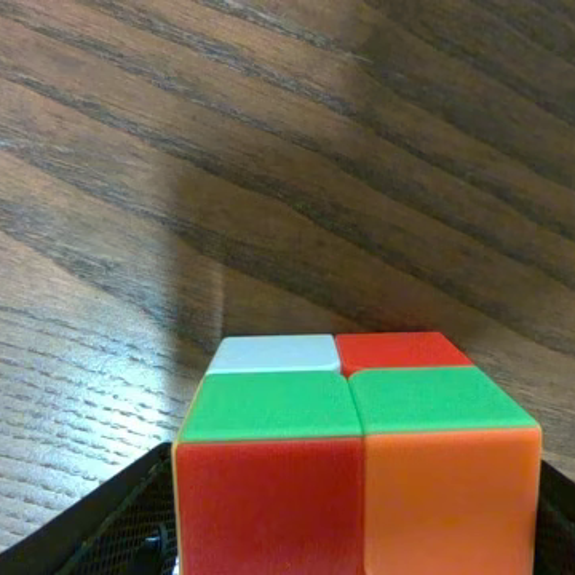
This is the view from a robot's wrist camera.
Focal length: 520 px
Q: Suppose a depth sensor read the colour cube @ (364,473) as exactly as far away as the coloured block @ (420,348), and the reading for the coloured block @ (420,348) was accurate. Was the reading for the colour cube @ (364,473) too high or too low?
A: Too high
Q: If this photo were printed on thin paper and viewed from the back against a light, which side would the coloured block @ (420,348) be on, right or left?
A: Left
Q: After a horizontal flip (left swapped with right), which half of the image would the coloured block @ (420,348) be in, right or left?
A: Left
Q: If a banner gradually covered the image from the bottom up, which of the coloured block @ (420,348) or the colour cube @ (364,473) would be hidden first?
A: The colour cube
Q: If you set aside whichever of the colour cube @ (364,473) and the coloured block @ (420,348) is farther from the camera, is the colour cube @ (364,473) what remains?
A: Yes
